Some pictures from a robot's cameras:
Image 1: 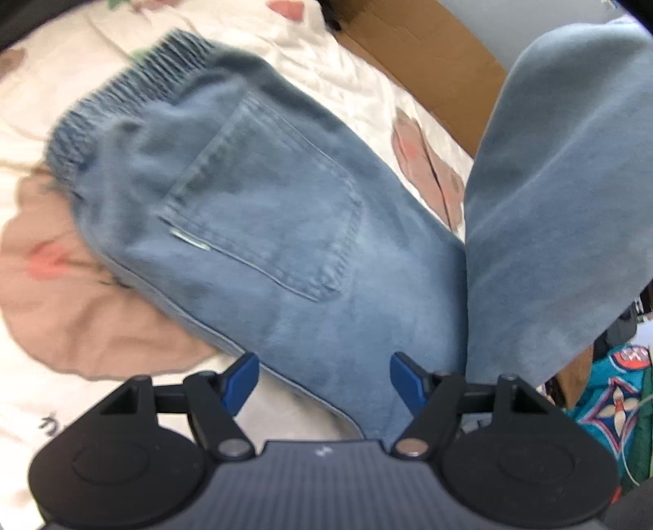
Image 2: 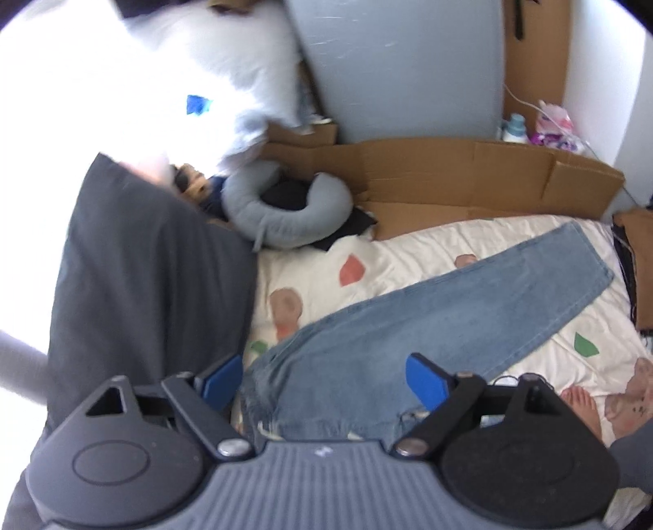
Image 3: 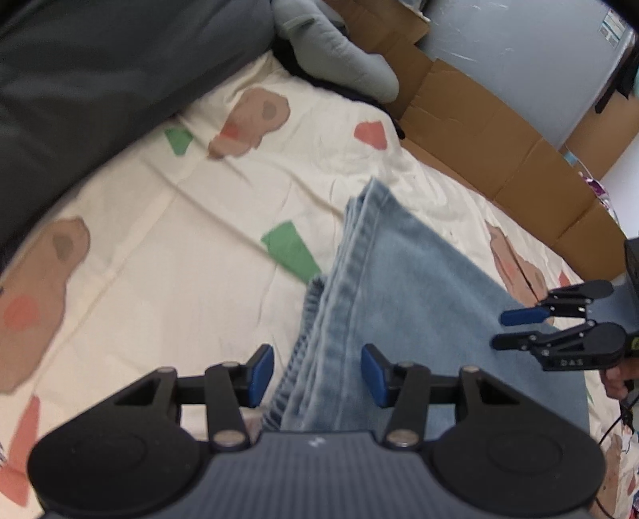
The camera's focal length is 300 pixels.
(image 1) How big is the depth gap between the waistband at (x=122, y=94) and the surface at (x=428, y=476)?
104 mm.
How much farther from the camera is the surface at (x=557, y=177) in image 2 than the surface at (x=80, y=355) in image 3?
402 mm.
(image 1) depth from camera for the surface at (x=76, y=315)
152 mm.
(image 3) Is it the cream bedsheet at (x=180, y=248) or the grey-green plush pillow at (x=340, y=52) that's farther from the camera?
The grey-green plush pillow.
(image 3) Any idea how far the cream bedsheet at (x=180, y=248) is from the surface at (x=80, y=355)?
127 mm.
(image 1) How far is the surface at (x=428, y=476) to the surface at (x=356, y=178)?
299 mm.
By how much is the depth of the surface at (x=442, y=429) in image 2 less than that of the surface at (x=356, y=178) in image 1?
242 mm.
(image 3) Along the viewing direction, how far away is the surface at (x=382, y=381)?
103 mm.
